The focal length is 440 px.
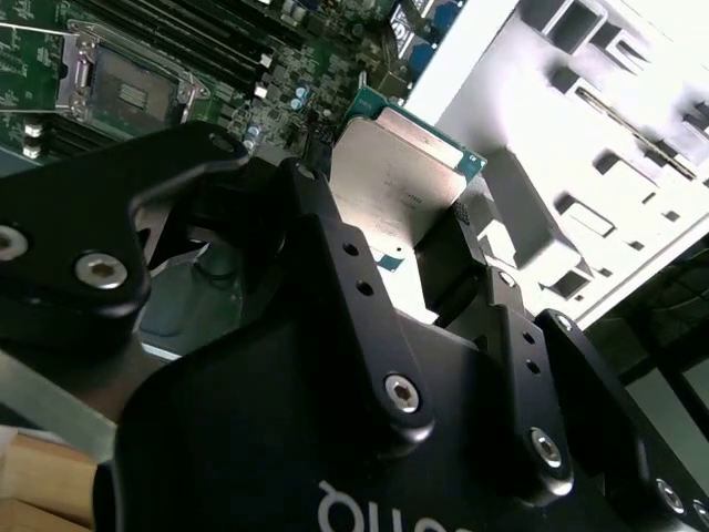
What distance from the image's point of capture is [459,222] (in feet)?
0.477

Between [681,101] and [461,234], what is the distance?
0.322 m

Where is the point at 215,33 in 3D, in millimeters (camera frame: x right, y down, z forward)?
(-96, -161, 305)

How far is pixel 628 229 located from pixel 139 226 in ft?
1.505

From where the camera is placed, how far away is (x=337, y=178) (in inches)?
5.63

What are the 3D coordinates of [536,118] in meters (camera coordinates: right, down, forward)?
(0.149, -0.118, 0.352)

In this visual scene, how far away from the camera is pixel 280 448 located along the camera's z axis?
0.061 metres

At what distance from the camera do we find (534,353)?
0.097m

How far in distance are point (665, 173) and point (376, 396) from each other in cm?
42.4

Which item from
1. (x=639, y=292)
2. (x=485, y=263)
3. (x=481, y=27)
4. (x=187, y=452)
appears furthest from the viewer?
(x=639, y=292)

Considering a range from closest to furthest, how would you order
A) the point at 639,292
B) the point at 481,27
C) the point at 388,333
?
the point at 388,333
the point at 481,27
the point at 639,292

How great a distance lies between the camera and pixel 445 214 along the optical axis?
15.2cm

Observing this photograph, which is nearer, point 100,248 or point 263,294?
point 100,248

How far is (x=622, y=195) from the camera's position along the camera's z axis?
1.273 feet

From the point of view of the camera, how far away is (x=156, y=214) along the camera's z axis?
0.088 meters

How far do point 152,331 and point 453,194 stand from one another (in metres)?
0.236

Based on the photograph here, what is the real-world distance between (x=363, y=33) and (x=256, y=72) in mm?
81

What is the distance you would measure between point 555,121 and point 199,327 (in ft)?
1.055

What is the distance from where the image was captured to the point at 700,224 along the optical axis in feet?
1.363

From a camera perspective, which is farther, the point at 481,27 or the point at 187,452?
the point at 481,27

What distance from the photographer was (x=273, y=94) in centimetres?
32.7

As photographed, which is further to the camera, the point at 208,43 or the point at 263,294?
the point at 208,43

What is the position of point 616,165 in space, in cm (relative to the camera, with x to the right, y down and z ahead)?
(21.9, -8.2, 36.1)
